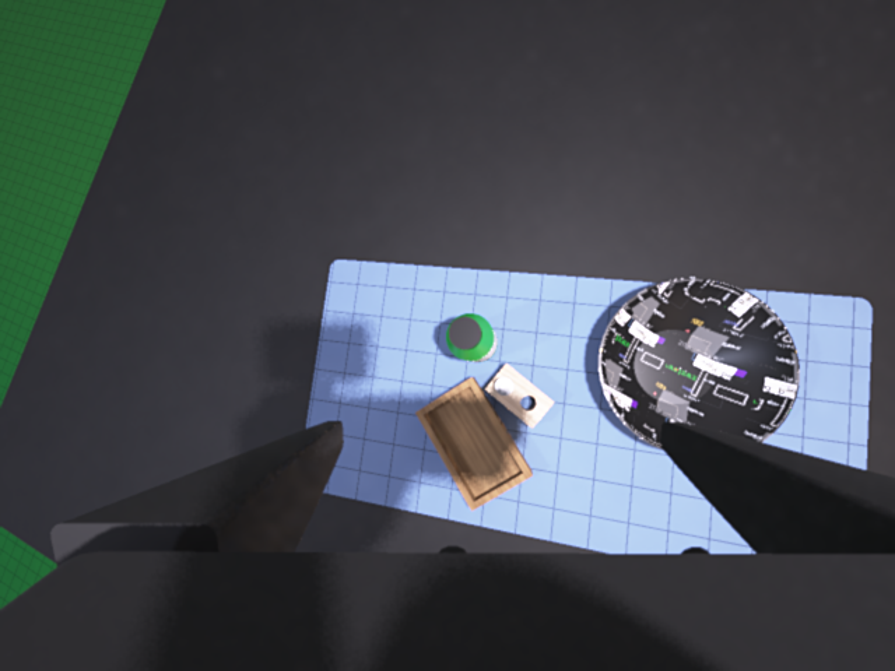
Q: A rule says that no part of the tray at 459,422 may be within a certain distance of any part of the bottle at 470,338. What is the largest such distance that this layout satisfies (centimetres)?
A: 1.7 cm.
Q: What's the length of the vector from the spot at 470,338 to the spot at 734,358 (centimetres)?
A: 28.6 cm.
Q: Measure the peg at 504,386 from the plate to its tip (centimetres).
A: 1.8 cm.
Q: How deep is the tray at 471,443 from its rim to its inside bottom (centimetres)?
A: 1.6 cm.
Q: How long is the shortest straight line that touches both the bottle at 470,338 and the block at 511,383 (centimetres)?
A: 1.9 cm.
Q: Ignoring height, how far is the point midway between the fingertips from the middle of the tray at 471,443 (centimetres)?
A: 7.5 cm.
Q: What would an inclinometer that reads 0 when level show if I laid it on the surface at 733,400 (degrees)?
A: 40°.
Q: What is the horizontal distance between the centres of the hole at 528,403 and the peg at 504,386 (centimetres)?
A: 3.2 cm.
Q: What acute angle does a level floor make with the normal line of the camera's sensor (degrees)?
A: 78°.
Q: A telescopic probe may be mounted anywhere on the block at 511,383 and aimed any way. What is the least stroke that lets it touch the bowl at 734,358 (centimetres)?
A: 5.4 cm.
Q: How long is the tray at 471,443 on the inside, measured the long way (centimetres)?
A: 11.2 cm.
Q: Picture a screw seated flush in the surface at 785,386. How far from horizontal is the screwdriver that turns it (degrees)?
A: 32°.
